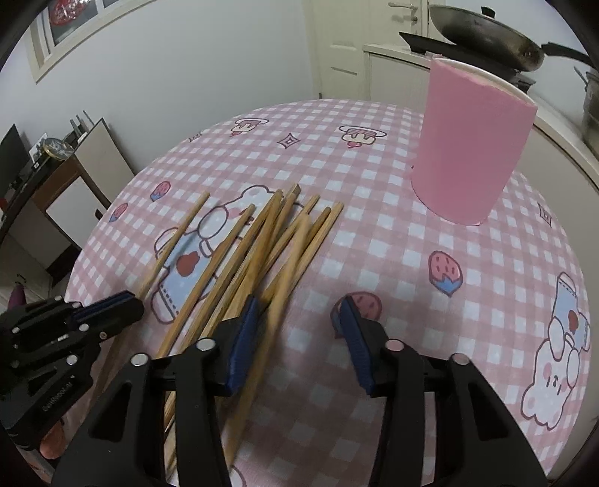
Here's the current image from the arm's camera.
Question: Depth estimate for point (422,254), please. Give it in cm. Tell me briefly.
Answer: The estimated depth of point (422,254) from the camera is 13.7 centimeters.

